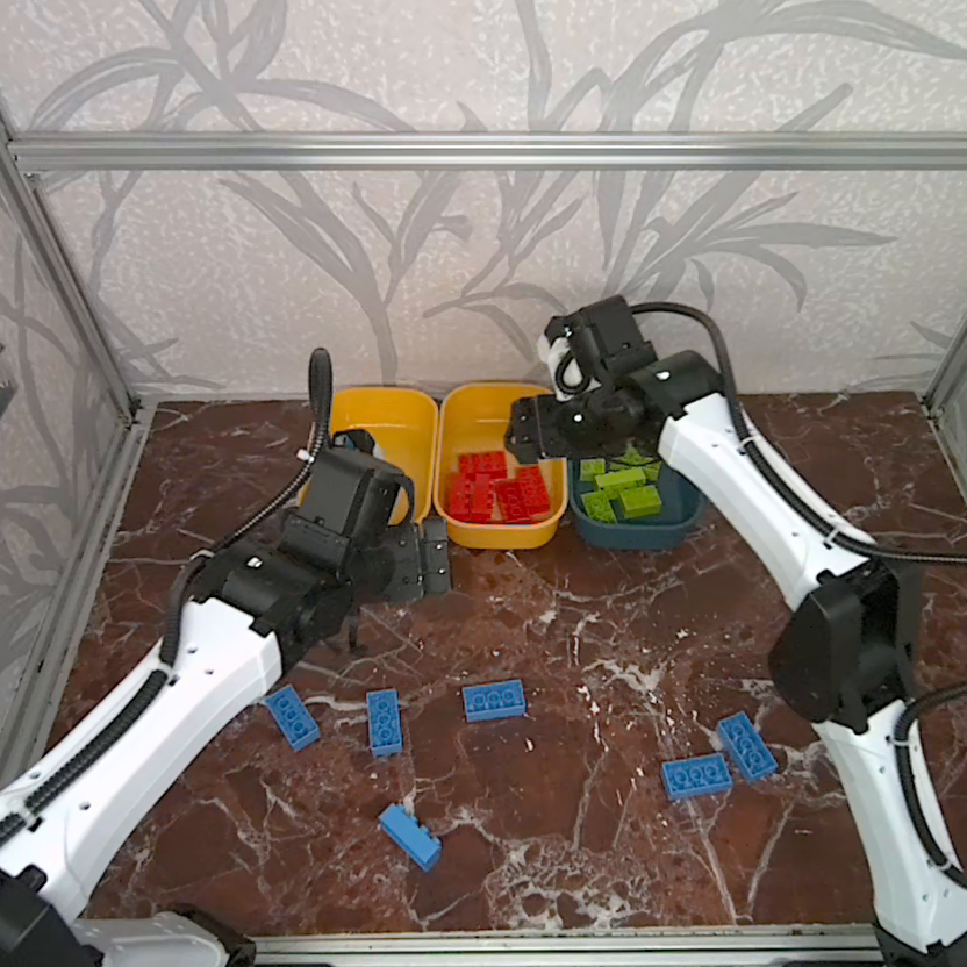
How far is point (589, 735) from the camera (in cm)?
91.5
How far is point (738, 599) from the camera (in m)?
1.02
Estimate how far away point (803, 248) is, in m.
1.09
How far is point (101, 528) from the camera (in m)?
1.12
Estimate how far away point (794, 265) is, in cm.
111.2
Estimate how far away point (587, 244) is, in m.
1.09
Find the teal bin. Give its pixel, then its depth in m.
(659, 532), 1.077 m
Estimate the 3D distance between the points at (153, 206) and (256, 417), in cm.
31.4
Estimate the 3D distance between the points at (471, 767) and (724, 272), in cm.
69.6
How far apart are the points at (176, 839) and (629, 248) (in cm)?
84.8
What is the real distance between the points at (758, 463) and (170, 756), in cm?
44.8
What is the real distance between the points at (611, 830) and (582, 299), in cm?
66.0
